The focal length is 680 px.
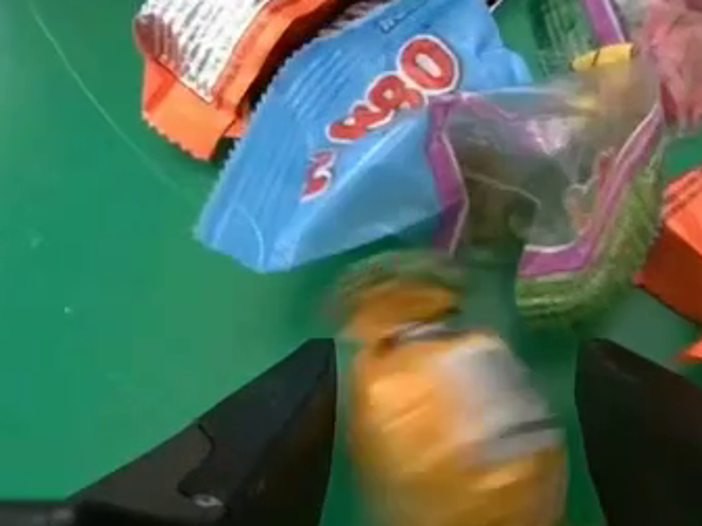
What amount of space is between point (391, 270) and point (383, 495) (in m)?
0.04

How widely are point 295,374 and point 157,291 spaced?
5.6cm

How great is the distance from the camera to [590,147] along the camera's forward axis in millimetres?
105

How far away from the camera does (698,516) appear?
0.223 feet

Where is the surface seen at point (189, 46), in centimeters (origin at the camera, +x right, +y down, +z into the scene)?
(-3.3, -4.4, 13.8)

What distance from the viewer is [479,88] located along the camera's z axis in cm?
11.5

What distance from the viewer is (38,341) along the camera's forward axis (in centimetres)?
13.3

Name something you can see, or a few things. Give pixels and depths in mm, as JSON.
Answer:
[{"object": "yellow sweet", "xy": [454, 435], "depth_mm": 97}, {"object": "blue wrapper", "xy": [362, 130], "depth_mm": 114}]

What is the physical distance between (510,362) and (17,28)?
5.94 inches

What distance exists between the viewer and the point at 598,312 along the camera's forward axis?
0.11 meters

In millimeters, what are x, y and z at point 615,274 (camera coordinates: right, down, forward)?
(43, 2, 108)

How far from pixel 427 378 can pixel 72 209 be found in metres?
0.09

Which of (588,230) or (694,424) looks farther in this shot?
(588,230)

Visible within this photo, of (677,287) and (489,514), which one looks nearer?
(489,514)

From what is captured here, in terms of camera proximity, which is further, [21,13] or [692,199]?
[21,13]

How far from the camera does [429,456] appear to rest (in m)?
0.10

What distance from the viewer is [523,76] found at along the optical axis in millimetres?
116

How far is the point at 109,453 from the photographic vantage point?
0.397 feet
